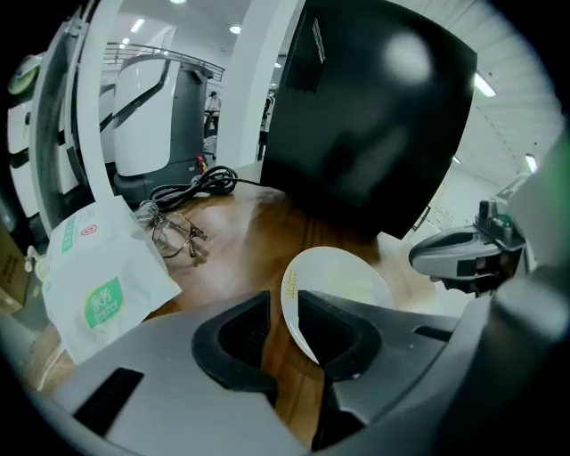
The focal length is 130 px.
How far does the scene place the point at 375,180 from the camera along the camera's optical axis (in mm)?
235

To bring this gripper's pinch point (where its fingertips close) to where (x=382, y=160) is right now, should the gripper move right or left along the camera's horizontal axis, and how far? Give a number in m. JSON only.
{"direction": "right", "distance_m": 0.181}

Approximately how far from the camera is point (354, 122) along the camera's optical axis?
20.1 centimetres

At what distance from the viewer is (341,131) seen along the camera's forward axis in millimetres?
220

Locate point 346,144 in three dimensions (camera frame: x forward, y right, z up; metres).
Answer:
(0.229, 0.123, 0.165)

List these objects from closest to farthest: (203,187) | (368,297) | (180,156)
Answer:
1. (368,297)
2. (203,187)
3. (180,156)

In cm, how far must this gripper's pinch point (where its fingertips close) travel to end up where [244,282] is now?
7.2

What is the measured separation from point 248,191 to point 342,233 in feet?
0.81

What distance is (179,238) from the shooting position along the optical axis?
0.17 meters

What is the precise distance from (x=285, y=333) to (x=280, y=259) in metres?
0.10

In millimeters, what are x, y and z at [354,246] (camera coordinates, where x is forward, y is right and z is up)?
(269, 150, -40)

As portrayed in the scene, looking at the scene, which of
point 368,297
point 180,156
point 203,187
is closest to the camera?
point 368,297

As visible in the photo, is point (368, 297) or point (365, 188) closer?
point (368, 297)

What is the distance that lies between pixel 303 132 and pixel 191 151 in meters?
1.34

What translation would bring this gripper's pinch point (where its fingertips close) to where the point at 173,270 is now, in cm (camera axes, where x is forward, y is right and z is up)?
(2.4, -14.5, 0.1)

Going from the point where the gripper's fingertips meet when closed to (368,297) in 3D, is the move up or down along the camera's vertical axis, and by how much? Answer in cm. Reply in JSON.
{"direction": "down", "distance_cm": 5.3}

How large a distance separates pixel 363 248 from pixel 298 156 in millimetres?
254

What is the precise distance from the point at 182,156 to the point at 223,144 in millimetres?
396

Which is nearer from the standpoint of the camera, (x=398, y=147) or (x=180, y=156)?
(x=398, y=147)

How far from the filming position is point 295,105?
23.1cm

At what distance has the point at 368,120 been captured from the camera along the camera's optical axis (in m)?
0.19

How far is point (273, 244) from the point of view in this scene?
21.2 centimetres

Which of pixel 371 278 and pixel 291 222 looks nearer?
pixel 371 278

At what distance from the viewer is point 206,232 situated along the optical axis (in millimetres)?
191

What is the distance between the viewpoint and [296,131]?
25.9cm

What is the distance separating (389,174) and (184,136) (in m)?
1.47

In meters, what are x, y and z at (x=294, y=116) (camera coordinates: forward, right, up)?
(0.244, 0.020, 0.243)
